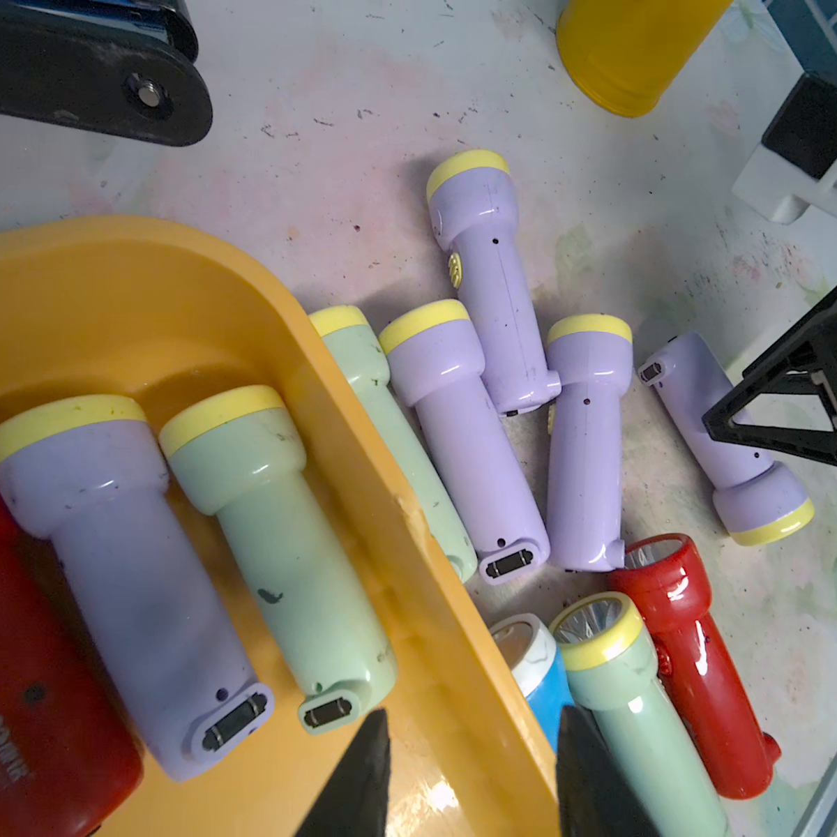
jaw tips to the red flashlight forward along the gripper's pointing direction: 9.9 centimetres
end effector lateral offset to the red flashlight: 10.9 centimetres to the right
